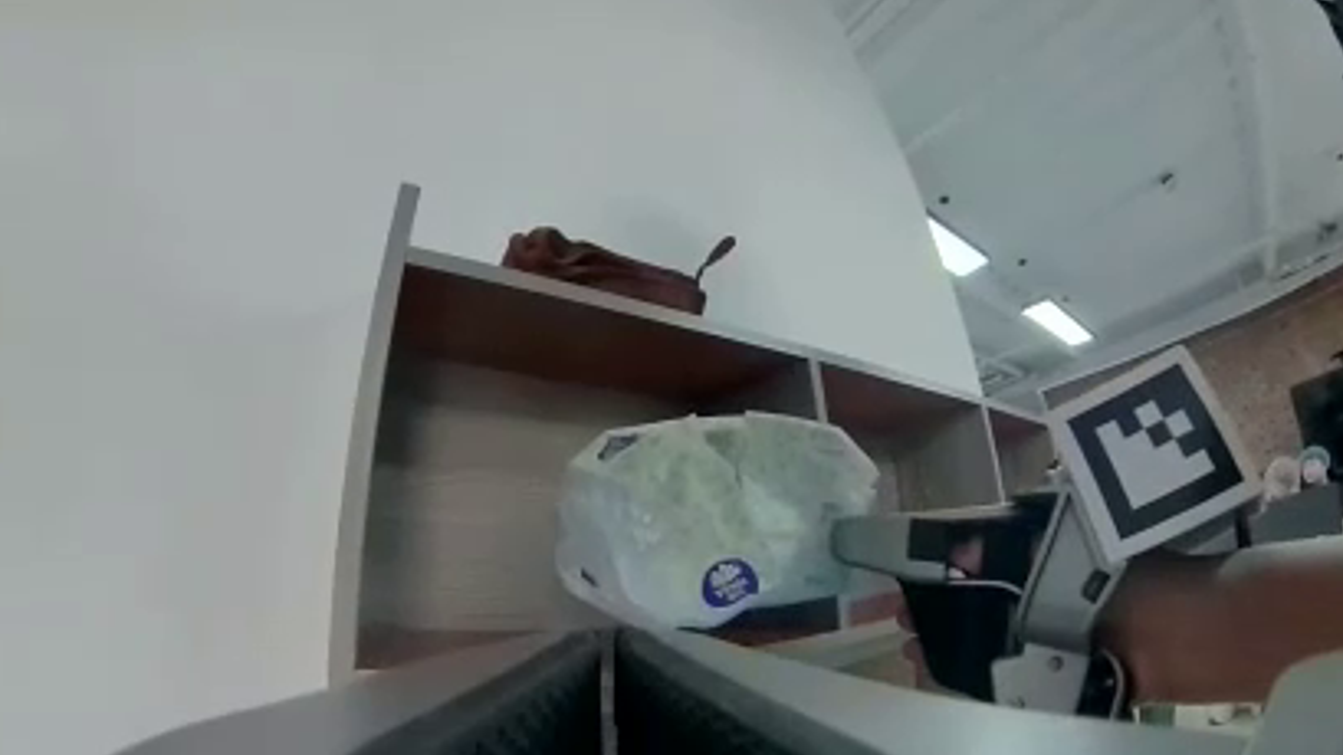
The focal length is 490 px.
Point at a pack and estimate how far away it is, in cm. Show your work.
Location: (714, 513)
Opposite edges: (708, 419), (728, 621)
Apparent size = √((728 − 708)² + (621 − 419)²) = 203 px
Real size ≈ 10.3 cm
Depth = focal length × real size / apparent size = 490 × 10.3 / 203 = 24.9 cm
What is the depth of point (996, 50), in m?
1.587
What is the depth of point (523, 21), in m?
0.573
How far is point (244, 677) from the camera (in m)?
0.256
